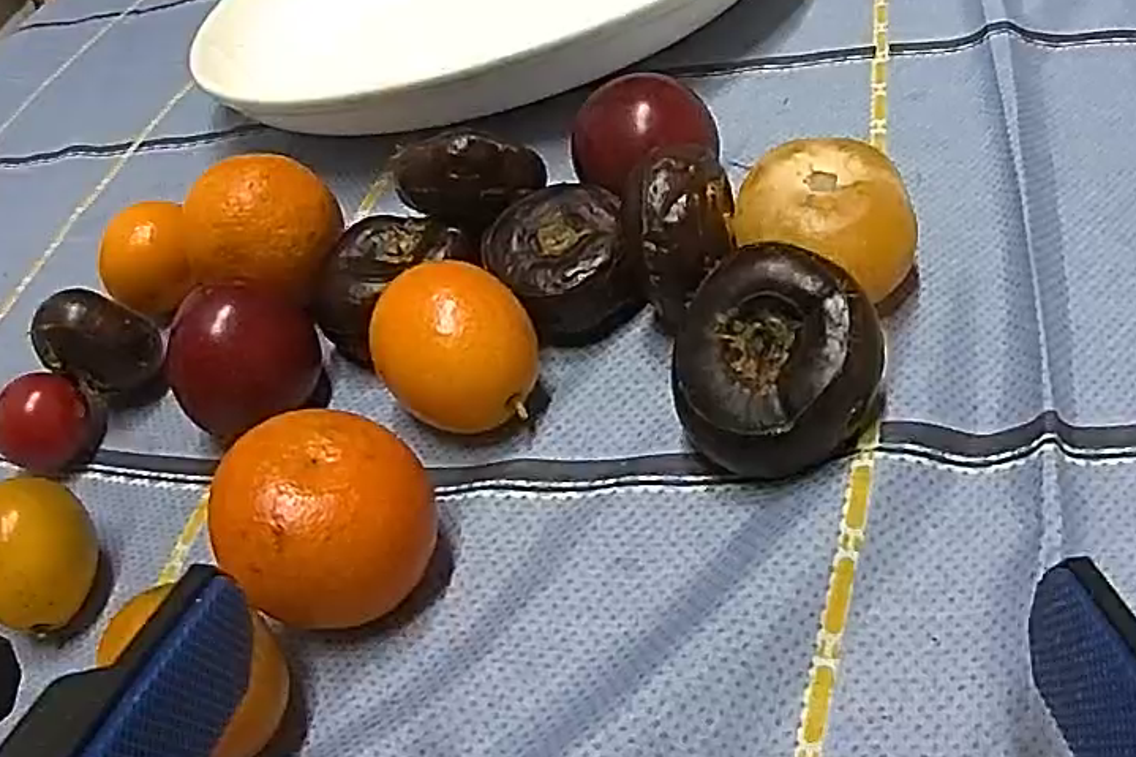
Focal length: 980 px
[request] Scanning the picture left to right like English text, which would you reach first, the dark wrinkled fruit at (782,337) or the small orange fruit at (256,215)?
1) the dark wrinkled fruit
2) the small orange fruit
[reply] 2)
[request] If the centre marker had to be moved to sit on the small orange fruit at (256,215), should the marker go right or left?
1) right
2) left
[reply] 2)
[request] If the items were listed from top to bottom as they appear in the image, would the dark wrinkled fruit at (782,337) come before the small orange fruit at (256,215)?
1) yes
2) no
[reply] 2)
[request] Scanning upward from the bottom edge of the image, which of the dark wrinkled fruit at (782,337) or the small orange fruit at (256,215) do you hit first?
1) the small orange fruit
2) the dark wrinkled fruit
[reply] 2)
